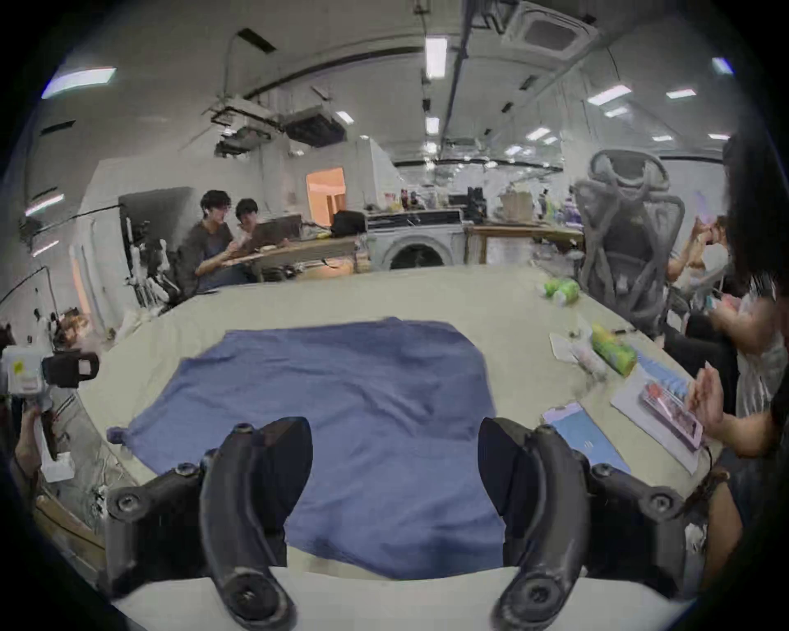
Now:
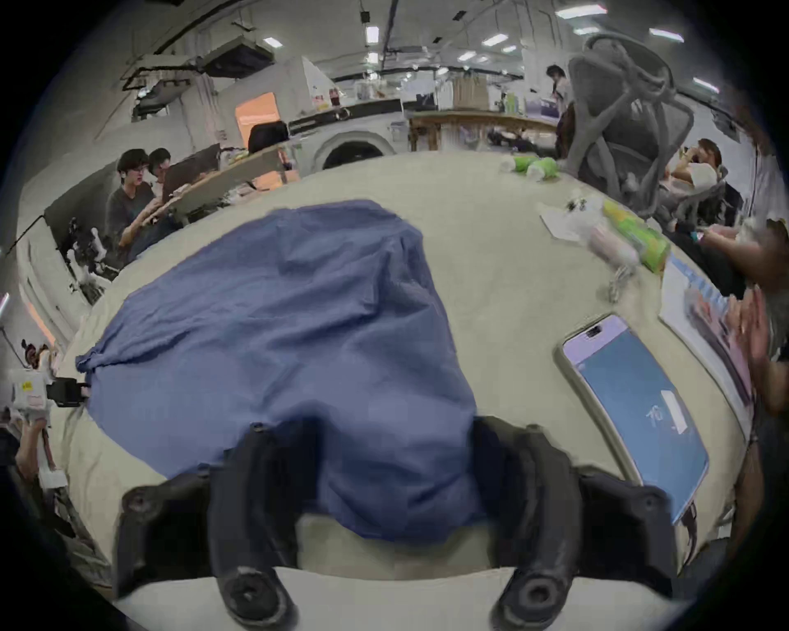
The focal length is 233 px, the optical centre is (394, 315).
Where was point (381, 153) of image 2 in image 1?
[442, 260]
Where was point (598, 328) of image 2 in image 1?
[563, 407]
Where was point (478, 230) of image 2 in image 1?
[511, 352]
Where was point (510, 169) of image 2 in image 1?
[541, 294]
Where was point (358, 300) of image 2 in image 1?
[452, 387]
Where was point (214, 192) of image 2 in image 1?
[292, 259]
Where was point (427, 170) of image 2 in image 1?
[481, 292]
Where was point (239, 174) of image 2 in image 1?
[319, 252]
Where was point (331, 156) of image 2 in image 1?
[398, 253]
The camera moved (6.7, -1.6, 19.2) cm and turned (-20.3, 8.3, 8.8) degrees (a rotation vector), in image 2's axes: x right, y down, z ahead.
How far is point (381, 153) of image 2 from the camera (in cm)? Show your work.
In image 1: (442, 260)
Lens distortion: too large to triangulate
Depth ~ 101.6 cm
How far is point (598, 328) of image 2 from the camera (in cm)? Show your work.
In image 1: (563, 407)
Lens distortion: too large to triangulate
Depth ~ 12.3 cm
